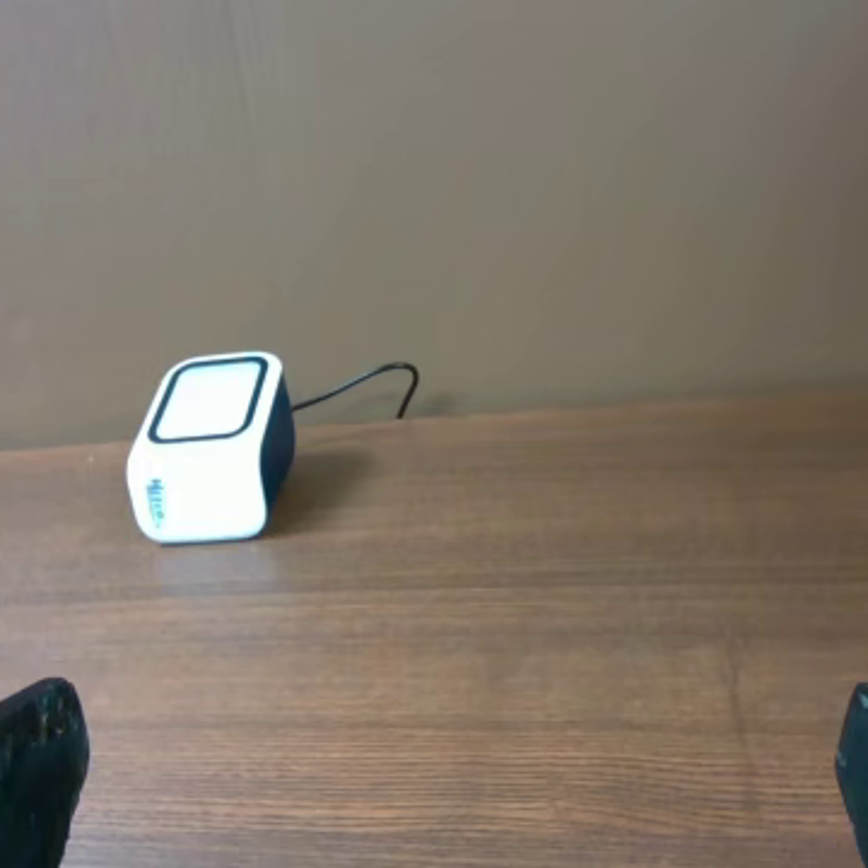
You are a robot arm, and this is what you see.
How far am I from the white box-shaped scanner, measured at the fingertips? (in cm) Return JSON. Answer: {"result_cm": 42.3}
